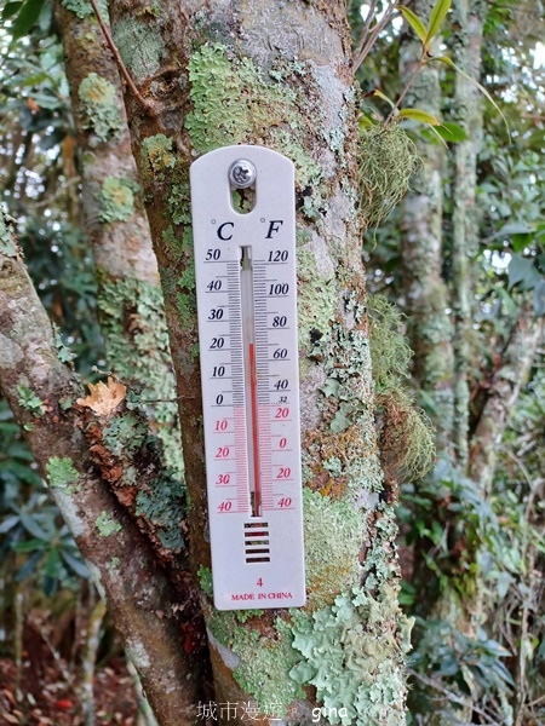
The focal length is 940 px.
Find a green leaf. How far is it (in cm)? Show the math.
Location: (475, 84)
Edge pixels: (437, 56), (510, 132)
Apparent span = sqrt((510 - 437)^2 + (132 - 56)^2) = 105 px
Real span: about 5.5 cm
Depth = focal length * real span / apparent span = 940 * 5.5 / 105 = 49.2 cm
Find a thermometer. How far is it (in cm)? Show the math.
Location: (248, 378)
Edge pixels: (241, 145), (259, 606)
Apparent span = sqrt((259 - 241)^2 + (606 - 145)^2) = 461 px
Real span: about 20.8 cm
Depth = focal length * real span / apparent span = 940 * 20.8 / 461 = 42.4 cm
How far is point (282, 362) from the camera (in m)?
0.420
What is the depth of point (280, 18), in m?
0.415
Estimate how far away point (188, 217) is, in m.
0.425
